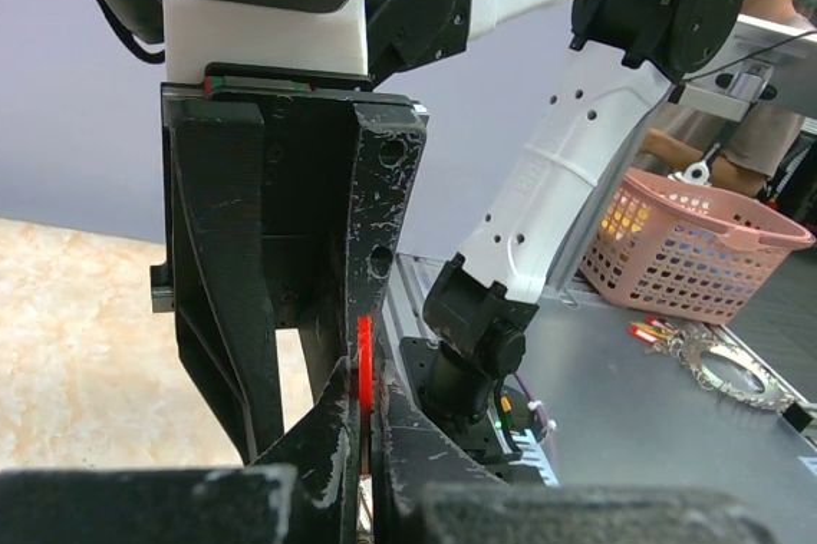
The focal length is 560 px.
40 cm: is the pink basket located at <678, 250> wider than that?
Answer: No
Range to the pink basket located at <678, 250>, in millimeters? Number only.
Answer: 772
